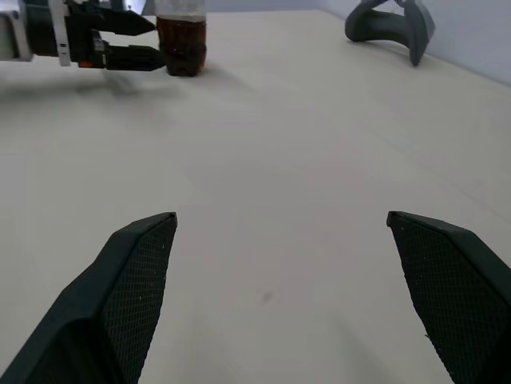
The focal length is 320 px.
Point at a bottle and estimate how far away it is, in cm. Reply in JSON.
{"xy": [180, 18], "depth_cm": 37.8}
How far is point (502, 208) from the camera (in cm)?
28.7
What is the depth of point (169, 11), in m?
0.375
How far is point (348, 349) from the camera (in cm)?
16.8
